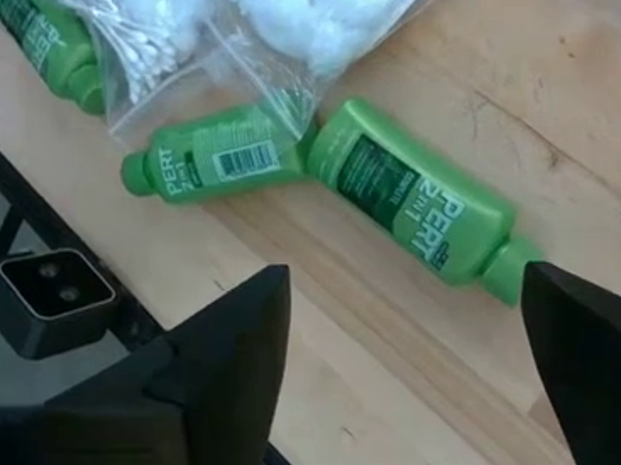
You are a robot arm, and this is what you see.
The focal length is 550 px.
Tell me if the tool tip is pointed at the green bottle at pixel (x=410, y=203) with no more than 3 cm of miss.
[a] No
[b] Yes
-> [b] Yes
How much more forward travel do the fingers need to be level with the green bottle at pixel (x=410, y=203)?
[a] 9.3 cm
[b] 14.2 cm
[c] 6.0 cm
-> [a] 9.3 cm
